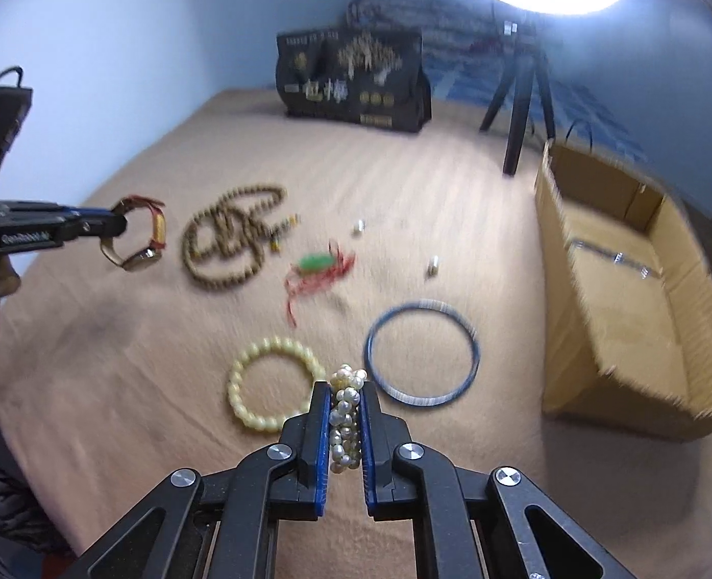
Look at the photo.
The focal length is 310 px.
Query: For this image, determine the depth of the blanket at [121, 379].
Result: approx. 18.1cm
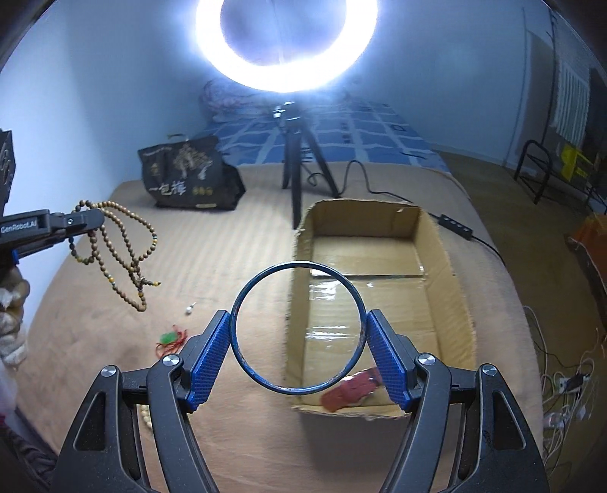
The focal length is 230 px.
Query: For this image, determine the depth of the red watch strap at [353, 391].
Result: approx. 15.2cm
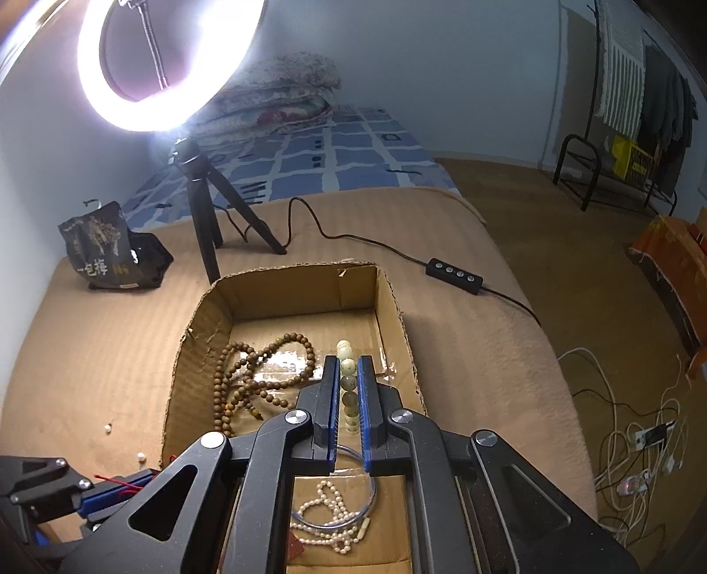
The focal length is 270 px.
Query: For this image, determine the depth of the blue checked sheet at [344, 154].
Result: approx. 65.9cm
